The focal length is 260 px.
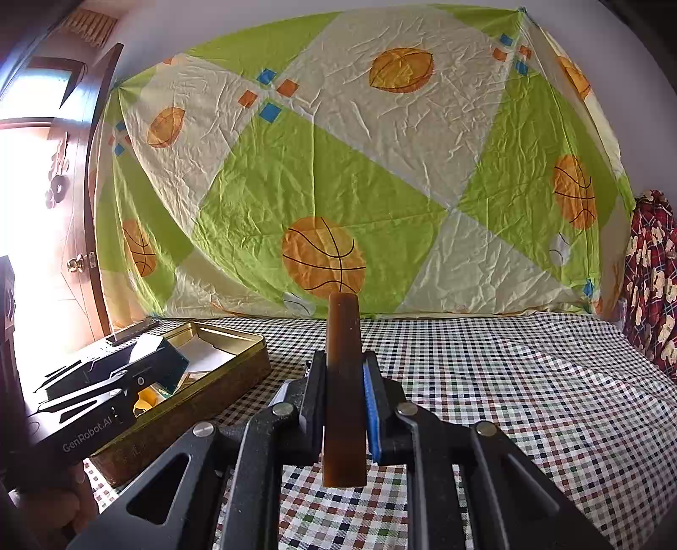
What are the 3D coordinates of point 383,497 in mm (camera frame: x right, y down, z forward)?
(32, 156, 149)

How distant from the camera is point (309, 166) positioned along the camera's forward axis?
43.3 centimetres

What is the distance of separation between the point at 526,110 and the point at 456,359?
1.683ft

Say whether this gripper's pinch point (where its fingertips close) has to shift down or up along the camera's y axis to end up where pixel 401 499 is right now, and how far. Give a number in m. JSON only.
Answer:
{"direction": "down", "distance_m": 0.119}

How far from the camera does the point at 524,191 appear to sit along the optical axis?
1.240 ft

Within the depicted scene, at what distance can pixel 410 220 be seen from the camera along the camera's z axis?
1.419 ft

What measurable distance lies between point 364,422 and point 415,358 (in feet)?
0.949

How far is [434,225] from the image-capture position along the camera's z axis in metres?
0.428

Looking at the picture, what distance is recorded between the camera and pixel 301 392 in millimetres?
91

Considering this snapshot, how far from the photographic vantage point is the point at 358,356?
112mm

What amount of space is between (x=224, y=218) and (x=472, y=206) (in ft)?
1.574

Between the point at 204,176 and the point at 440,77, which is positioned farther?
the point at 204,176

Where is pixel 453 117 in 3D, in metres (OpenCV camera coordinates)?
(0.207, -0.322, 0.370)

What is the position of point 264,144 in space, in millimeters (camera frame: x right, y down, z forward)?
(-151, -285, 433)

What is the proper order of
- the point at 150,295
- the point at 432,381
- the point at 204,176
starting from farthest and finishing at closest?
the point at 150,295 → the point at 204,176 → the point at 432,381

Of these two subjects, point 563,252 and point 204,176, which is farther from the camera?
point 204,176

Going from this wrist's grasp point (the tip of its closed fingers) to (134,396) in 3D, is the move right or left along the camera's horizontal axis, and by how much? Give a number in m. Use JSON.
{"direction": "left", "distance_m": 0.121}

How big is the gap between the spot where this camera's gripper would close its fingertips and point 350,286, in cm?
35.3

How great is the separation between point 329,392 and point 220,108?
0.607m

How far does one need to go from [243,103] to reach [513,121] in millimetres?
554

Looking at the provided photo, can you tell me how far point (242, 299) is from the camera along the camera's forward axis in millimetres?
556

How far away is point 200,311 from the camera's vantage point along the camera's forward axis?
0.576m

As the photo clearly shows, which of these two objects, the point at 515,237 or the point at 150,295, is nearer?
the point at 515,237

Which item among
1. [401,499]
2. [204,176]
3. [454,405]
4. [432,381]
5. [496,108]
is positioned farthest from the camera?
[204,176]

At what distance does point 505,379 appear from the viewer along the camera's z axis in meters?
0.269

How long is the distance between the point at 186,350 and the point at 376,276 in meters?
0.368

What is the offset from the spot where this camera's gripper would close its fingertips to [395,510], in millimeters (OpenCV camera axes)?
(38, 122, 6)
